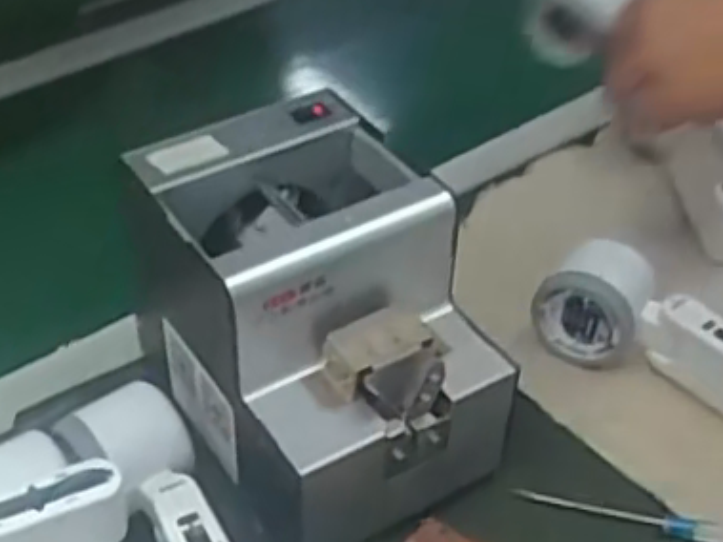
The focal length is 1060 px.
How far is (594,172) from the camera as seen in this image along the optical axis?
75.0 centimetres

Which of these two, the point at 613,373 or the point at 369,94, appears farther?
the point at 369,94

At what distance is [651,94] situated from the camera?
59.5 cm

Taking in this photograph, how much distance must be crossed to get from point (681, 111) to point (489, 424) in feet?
0.72

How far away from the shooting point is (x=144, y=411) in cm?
53.2

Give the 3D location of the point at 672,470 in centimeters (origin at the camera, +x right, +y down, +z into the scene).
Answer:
(16.4, 10.6, 57.0)

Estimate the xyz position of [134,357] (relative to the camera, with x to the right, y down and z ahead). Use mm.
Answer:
(-134, 51, 616)

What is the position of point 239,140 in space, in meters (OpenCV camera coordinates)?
(-0.064, -0.069, 0.553)

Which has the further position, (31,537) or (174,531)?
(174,531)

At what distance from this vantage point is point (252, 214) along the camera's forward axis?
550 mm

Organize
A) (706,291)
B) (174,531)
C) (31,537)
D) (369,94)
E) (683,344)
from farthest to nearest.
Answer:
(369,94), (706,291), (683,344), (174,531), (31,537)

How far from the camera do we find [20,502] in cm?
44.1

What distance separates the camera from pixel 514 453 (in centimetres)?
57.1

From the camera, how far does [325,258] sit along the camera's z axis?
47.6cm

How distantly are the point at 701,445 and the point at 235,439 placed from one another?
0.828ft

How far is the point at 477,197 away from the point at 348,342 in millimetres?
269

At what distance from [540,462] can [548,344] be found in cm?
9.5

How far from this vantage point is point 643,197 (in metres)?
0.73

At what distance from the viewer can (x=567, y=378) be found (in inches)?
24.30

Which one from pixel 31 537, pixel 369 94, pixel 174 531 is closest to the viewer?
pixel 31 537

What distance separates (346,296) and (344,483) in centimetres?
8.7

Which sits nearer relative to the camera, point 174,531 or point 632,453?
point 174,531

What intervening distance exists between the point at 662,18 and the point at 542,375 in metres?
0.21
